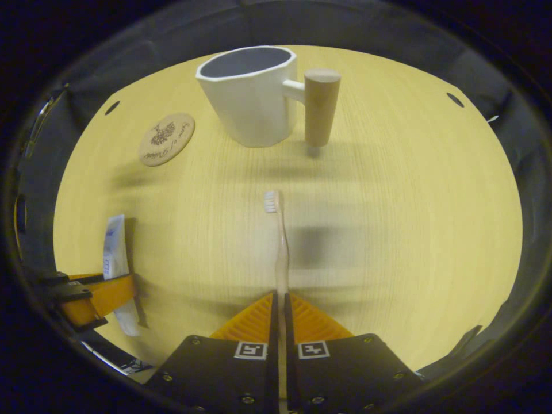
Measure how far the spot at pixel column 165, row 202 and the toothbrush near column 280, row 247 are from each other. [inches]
About 5.5 in, straight-line.
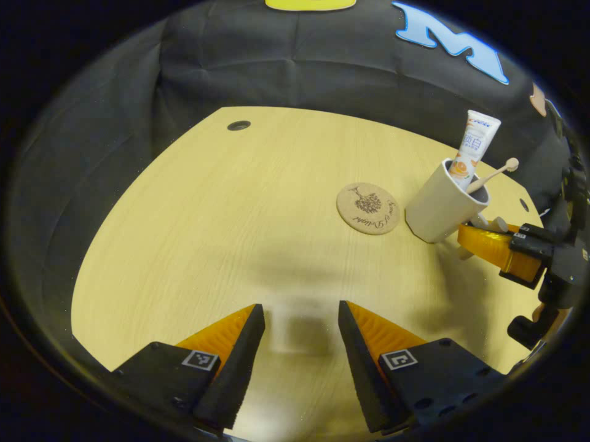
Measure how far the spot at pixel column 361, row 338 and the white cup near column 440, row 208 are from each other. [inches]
About 7.3 in, straight-line.
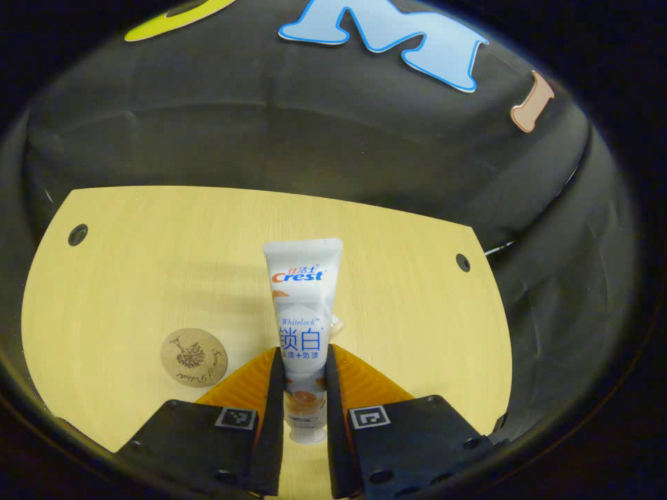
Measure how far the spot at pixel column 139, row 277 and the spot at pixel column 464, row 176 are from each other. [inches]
About 27.9 in, straight-line.
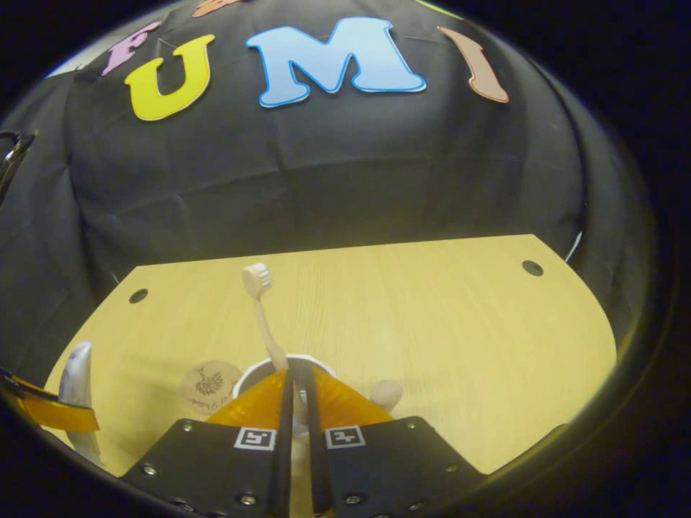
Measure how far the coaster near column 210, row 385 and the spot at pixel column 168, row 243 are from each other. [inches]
About 22.2 in, straight-line.
